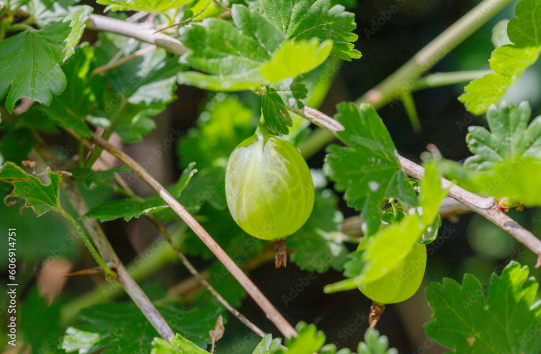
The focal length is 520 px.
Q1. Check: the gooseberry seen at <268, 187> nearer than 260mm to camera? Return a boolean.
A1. true

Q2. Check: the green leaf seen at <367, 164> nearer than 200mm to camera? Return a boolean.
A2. true

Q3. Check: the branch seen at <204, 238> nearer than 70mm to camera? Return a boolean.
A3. false

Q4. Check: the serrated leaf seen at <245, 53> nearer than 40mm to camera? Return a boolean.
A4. false

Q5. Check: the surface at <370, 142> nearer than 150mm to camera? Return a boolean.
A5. true

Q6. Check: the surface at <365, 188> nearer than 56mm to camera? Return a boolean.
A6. false

